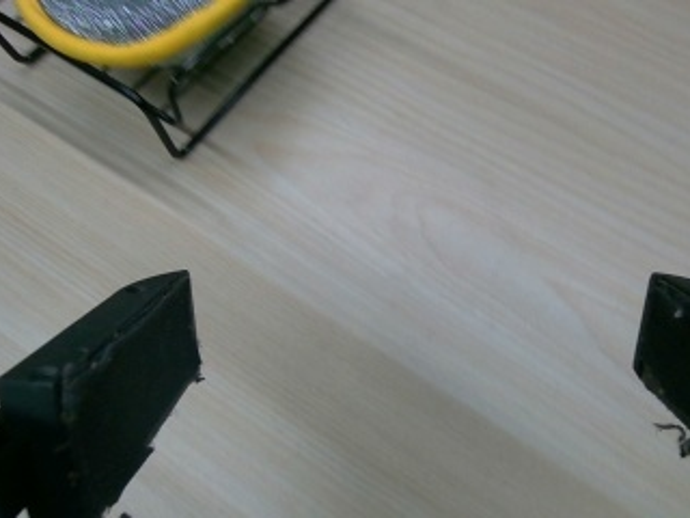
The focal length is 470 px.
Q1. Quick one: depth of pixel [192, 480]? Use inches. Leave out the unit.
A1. 7

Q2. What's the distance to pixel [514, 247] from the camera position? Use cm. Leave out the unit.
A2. 22

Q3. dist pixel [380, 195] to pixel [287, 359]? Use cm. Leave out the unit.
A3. 9

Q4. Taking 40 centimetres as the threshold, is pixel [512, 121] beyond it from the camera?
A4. nope

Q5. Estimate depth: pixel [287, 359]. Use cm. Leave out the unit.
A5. 20

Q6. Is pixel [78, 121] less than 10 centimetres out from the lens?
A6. nope

